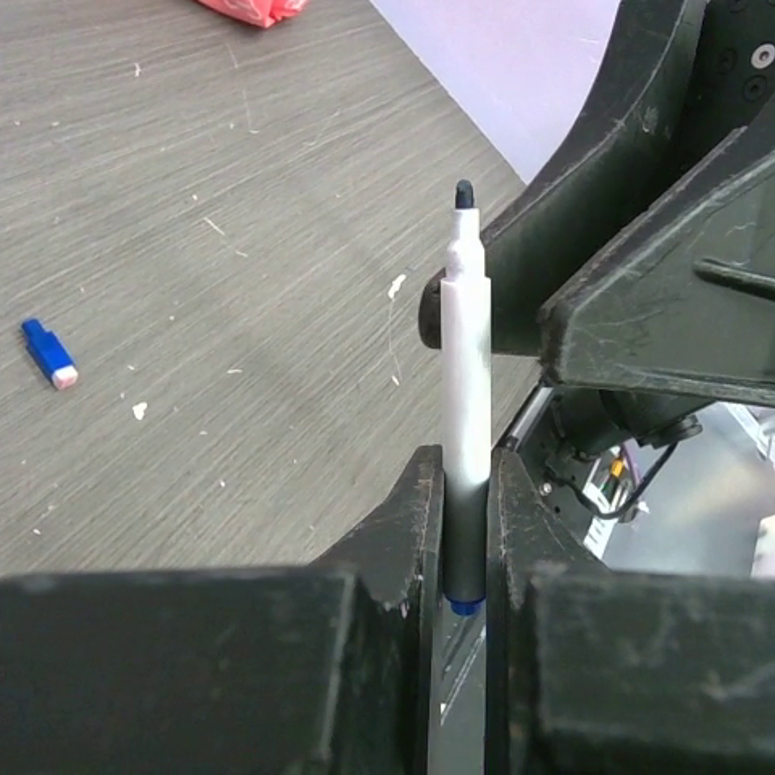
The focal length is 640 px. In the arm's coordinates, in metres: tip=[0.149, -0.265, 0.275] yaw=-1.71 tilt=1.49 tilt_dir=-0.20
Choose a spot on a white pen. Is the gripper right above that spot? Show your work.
White pen: pixel (464, 286)
Going straight down, the gripper lands at: (461, 461)
Gap right in the image ≈ -0.029 m
Gap up in the image ≈ 0.008 m
Image right, in the arm's axes = (cos(yaw), sin(yaw)) = (cos(-1.71), sin(-1.71)) = (-0.139, -0.990)
Image up, in the arm's axes = (-sin(yaw), cos(yaw)) = (0.990, -0.139)
Move = gap right · image right + gap up · image up = -0.029 · (-0.139, -0.990) + 0.008 · (0.990, -0.139) = (0.012, 0.028) m
Goal = tip + move = (0.149, -0.265) + (0.012, 0.028) = (0.161, -0.237) m
Distance to move = √(0.012² + 0.028²) = 0.030 m
Lined up (within 0.02 m)? 0.030 ≥ 0.02, so no
